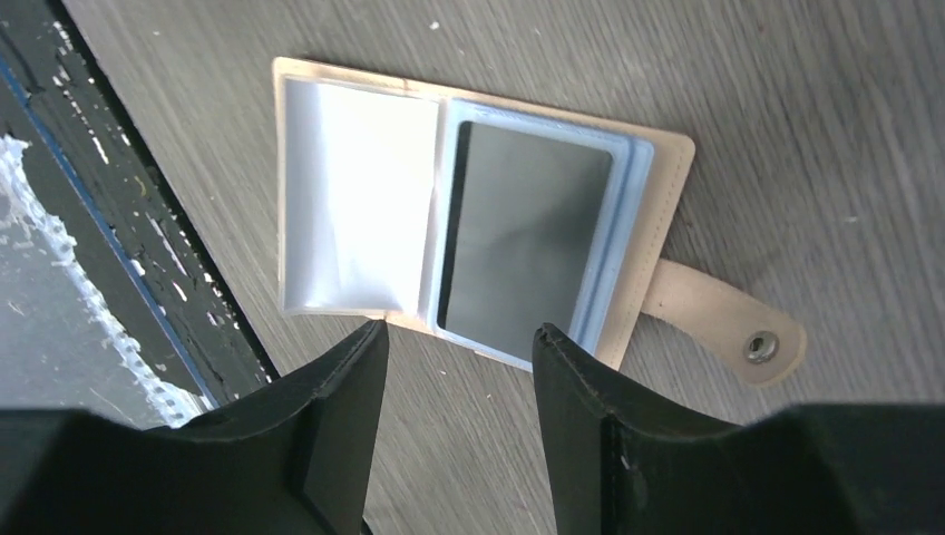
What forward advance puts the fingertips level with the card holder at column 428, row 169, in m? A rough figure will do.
Something like 0.06 meters.

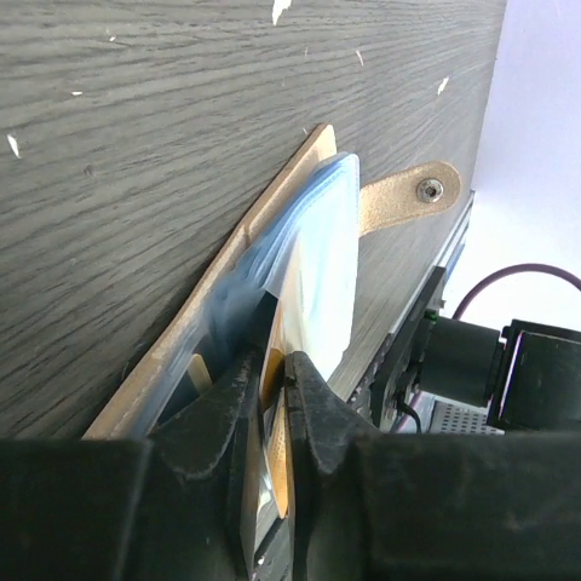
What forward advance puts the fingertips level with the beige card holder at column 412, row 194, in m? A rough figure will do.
Something like 0.08 meters.

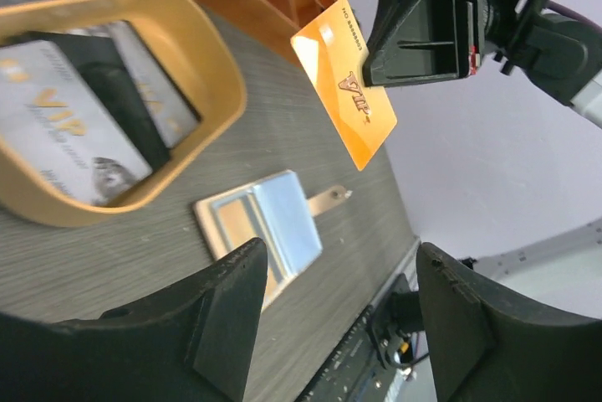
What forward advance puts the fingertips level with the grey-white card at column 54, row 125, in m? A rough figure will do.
Something like 0.07 meters.

